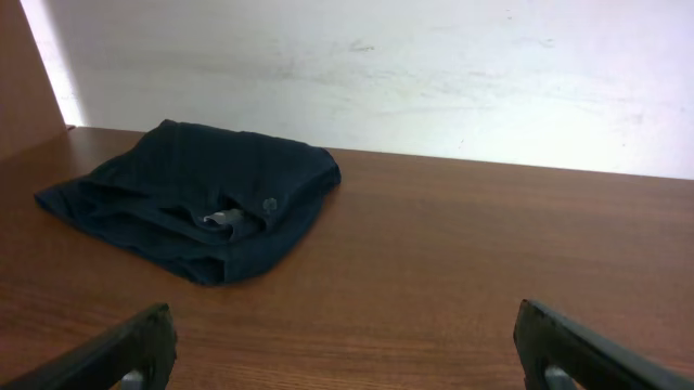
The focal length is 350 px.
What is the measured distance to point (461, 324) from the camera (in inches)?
12.15

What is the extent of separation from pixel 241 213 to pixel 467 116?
0.403m

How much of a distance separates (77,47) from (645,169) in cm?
98.9

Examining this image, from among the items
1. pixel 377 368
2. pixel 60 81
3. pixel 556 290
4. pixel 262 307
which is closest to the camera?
pixel 377 368

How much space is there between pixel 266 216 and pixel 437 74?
1.183 ft

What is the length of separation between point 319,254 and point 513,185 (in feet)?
1.126

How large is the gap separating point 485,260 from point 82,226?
0.437 metres

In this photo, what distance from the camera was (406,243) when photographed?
40.4cm

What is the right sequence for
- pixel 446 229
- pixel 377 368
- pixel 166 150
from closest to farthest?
1. pixel 377 368
2. pixel 446 229
3. pixel 166 150

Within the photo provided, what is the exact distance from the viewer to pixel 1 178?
1.549ft

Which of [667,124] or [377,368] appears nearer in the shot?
[377,368]

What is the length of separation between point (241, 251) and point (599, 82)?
0.578 metres

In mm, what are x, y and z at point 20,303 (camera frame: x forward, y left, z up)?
(296, 279, -92)

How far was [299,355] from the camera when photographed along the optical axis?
272 millimetres

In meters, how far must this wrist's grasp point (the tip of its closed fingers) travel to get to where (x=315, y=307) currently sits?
0.231

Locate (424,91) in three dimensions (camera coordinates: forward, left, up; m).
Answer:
(0.568, -0.123, 0.169)

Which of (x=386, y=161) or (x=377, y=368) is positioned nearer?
(x=377, y=368)

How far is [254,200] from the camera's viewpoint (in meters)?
0.383

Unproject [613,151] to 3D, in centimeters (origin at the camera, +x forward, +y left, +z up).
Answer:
(59.0, -44.8, 7.6)

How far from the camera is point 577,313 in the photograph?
32.7cm

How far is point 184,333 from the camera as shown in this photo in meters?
0.281

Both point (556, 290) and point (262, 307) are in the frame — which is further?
point (556, 290)

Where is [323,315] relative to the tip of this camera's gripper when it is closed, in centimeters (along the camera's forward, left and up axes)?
(21.2, 2.1, -7.1)

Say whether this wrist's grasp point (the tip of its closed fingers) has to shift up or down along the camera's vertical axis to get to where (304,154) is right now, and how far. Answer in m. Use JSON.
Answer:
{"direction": "up", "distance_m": 0.090}

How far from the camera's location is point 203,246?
0.336 meters

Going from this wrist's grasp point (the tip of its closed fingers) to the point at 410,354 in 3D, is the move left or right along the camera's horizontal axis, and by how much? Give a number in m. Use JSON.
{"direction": "right", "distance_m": 0.050}

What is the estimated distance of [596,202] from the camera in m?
0.518
